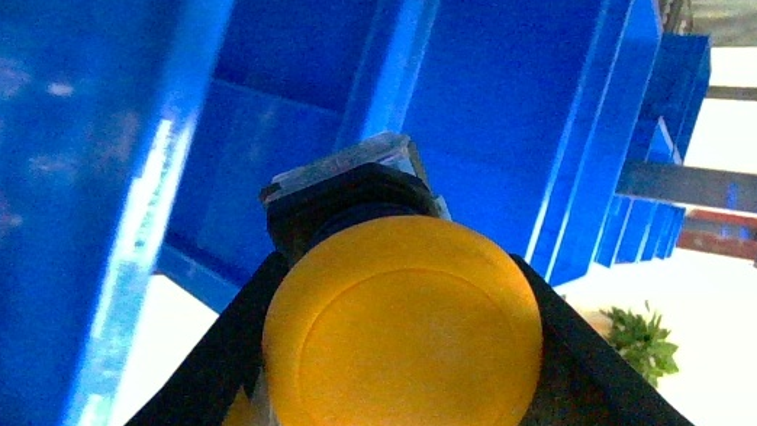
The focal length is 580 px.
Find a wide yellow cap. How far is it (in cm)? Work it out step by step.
Location: (402, 339)
Edge pixels: (267, 370), (539, 327)
Size in the image = sqrt((539 - 267)^2 + (370 - 327)^2) = 275 px
Actual size: about 3.6 cm
Distance from the camera = focal length * actual size / size in the image = 580 * 3.6 / 275 = 7.6 cm
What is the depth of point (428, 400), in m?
0.07
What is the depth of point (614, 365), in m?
0.07
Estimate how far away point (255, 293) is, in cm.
8.3
